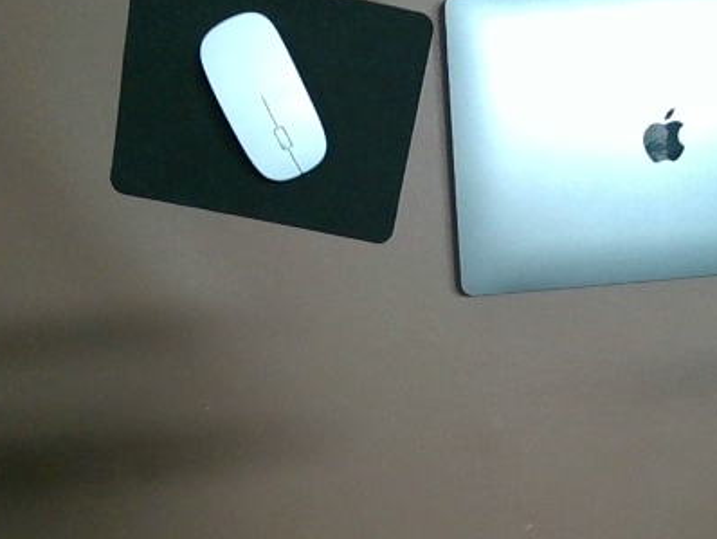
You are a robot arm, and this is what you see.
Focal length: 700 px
Q: If a robot wrongly reported which side of the silver-grey slim laptop the white mouse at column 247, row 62 is on, what did it report, right or left?
A: right
Q: Which would survive longer if the image were gradually cropped from the right: the silver-grey slim laptop or the white mouse?
A: the white mouse
Q: Two boxes are each made to snugly fit one item, the silver-grey slim laptop or the white mouse. Which box is made for the white mouse, the bigger box or the smaller box?
A: the smaller box
